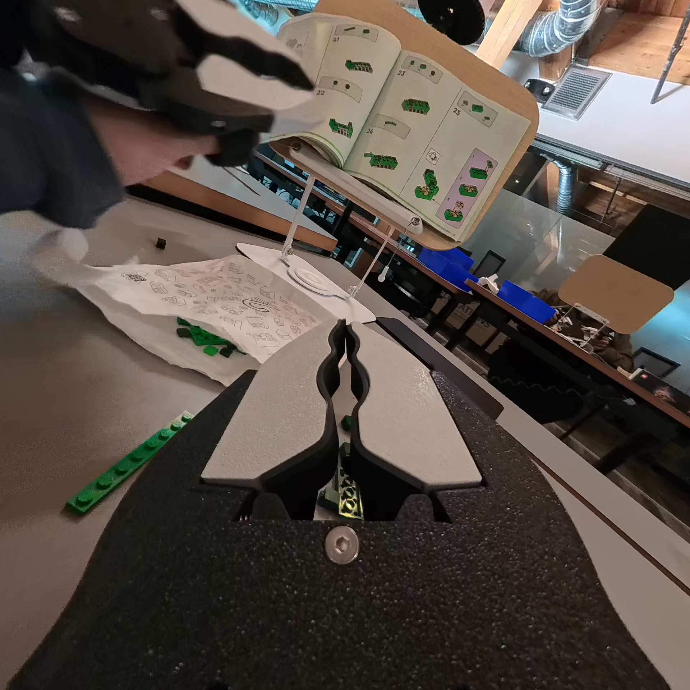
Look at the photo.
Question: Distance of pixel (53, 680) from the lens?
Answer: approx. 3.8 cm

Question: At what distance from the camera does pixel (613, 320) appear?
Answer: approx. 128.0 cm

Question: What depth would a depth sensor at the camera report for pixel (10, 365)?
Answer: approx. 14.4 cm

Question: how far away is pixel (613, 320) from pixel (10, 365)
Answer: approx. 177.2 cm

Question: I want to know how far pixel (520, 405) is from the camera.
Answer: approx. 161.2 cm

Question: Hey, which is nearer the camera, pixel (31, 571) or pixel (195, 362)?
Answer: pixel (31, 571)

